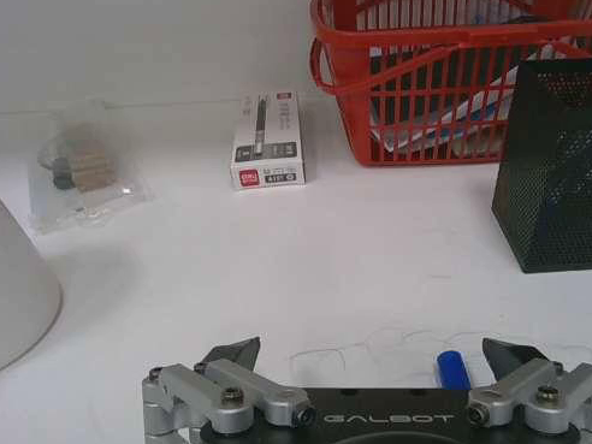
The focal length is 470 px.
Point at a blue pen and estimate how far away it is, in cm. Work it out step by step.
Location: (451, 368)
Opposite edges: (438, 374), (466, 368)
Apparent size = √((466 − 438)² + (374 − 368)²) = 29 px
Actual size ≈ 1.4 cm
Distance from the camera = focal length × actual size ÷ apparent size = 470 × 1.4 ÷ 29 = 22.7 cm
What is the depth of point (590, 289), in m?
0.283
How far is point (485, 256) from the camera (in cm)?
31.0
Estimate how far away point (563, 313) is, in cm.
27.0
